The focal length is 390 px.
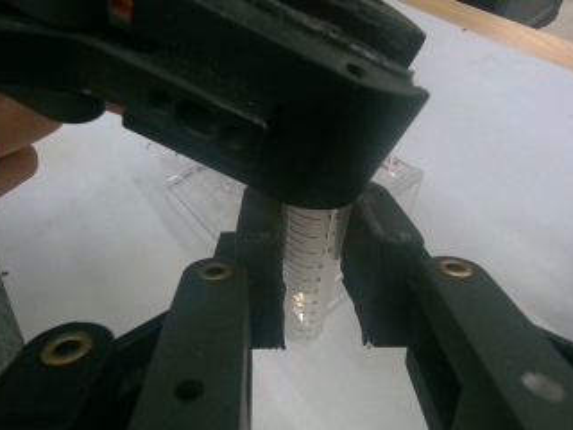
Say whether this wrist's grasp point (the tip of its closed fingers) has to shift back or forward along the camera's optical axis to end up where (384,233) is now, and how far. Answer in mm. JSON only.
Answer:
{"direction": "back", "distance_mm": 36}

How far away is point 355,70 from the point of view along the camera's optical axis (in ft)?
0.248

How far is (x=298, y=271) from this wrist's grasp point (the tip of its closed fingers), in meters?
0.017

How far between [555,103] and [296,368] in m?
0.326

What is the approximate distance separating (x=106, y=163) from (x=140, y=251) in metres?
0.098

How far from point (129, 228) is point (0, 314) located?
0.929 meters

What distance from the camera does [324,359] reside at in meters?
0.207

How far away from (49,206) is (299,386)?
0.219 metres

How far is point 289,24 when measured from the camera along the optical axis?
7.7 centimetres

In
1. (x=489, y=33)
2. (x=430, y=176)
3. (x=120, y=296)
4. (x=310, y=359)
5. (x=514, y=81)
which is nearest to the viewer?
(x=310, y=359)

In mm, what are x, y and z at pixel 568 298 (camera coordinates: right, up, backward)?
(164, -48, -225)

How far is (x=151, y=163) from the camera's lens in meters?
0.308

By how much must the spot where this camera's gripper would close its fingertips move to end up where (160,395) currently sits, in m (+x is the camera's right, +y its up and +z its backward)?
(-0.023, -0.015, 0.066)

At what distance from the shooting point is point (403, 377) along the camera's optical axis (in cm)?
20.0

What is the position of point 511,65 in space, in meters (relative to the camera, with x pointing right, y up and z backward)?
(0.223, 0.149, -0.385)

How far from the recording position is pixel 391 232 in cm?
7.7

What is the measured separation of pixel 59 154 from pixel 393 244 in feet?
1.064

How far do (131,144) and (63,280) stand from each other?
0.129 m

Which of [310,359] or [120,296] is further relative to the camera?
[120,296]

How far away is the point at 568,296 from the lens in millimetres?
226

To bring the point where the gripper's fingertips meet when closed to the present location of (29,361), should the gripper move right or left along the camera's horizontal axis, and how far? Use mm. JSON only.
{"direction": "left", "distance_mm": 44}

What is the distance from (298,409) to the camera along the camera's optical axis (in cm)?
19.2

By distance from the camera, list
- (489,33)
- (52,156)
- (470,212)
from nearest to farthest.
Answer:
(470,212)
(52,156)
(489,33)

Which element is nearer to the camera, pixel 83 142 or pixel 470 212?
pixel 470 212

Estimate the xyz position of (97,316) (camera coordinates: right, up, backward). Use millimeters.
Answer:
(-111, -59, -227)

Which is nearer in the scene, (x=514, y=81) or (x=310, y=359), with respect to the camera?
(x=310, y=359)

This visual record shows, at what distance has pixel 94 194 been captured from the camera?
0.948 feet
